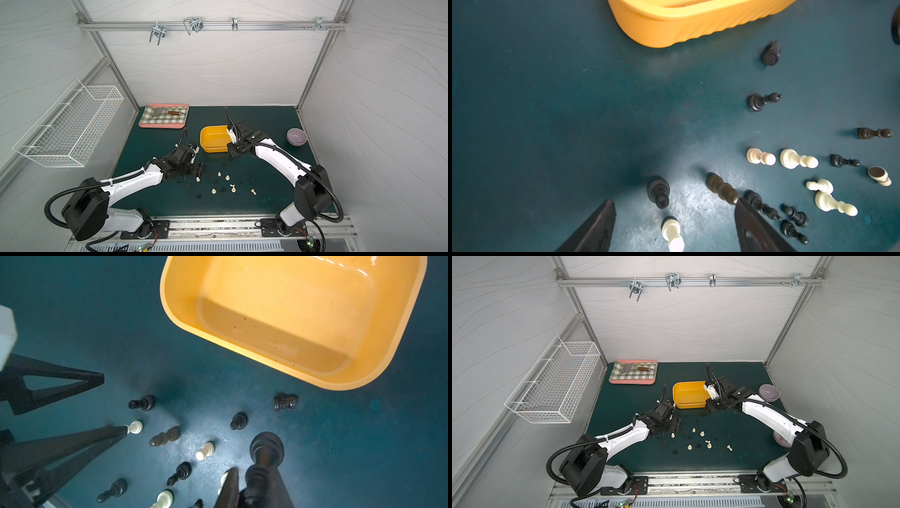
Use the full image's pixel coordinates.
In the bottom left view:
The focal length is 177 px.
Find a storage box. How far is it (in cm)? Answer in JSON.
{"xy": [168, 292], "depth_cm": 19.9}
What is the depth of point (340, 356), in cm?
22.3
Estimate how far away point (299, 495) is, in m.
0.225
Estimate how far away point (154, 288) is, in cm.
28.1
